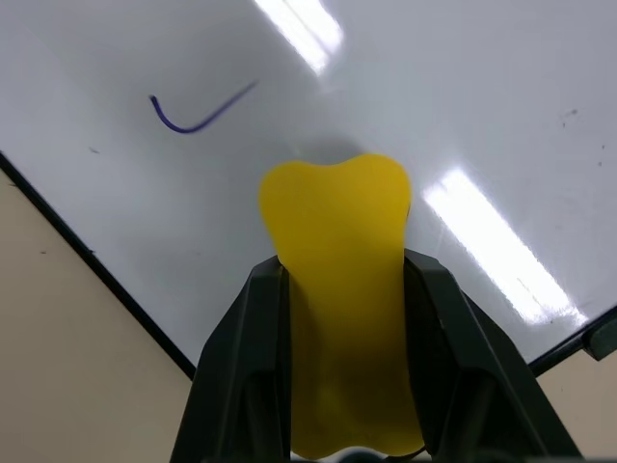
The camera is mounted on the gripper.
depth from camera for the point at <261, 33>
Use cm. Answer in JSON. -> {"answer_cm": 11.2}
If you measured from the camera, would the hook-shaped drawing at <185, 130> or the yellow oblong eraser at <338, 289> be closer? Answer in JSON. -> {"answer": "yellow oblong eraser"}
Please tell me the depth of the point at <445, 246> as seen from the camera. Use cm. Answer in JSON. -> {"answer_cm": 11.1}
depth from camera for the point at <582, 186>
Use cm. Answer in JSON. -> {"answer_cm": 10.5}
